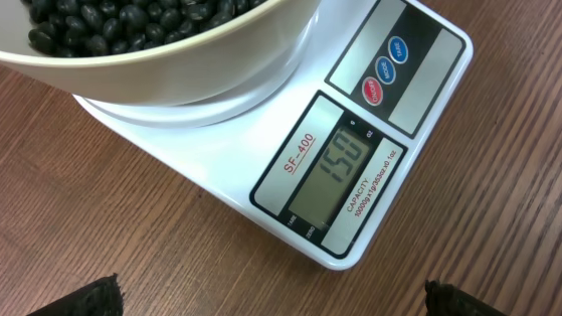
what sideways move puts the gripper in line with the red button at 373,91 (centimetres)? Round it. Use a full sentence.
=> The arm's lateral step to align the jaws with the red button at 373,91 is 5 cm right.
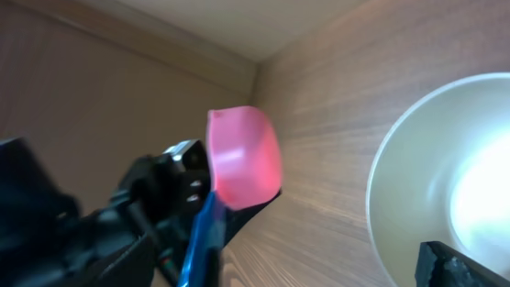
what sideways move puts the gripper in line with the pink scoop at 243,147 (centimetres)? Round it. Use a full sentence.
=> The arm's lateral step to align the jaws with the pink scoop at 243,147 is 3 cm left.
